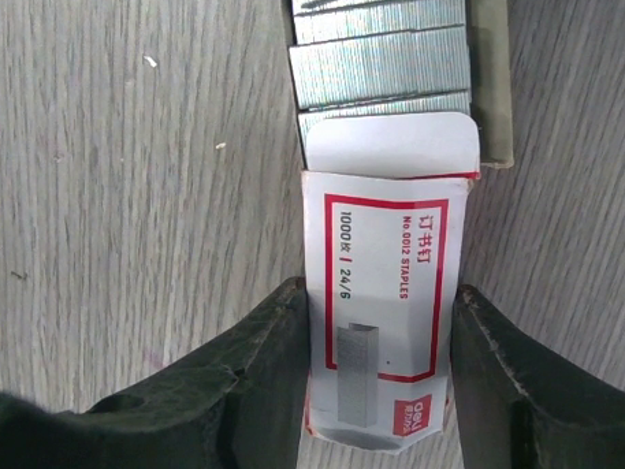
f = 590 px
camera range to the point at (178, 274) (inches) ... 6.1
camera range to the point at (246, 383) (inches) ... 3.3
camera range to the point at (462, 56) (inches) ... 4.3
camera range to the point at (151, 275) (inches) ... 6.2
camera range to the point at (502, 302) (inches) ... 5.7
